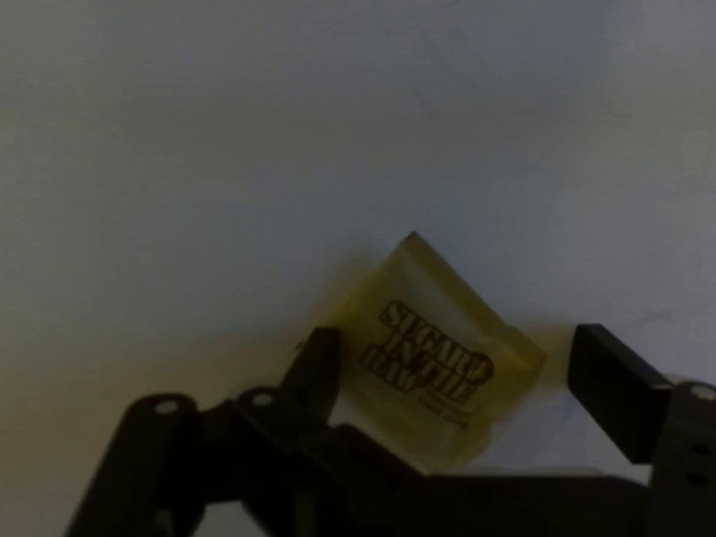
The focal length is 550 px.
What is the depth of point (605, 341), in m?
0.14
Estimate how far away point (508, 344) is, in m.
0.14
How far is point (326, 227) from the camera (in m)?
0.15
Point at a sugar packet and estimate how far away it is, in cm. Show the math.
Position in the image: (439, 359)
Endpoints: (348, 300), (490, 431)
Size in pixels = √((490 − 348)² + (431 − 300)²) = 193 px
Physical size ≈ 5.2 cm
Depth = focal length × physical size ÷ size in pixels = 550 × 5.2 ÷ 193 = 14.8 cm
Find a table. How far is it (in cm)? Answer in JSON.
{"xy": [170, 186], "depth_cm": 15.1}
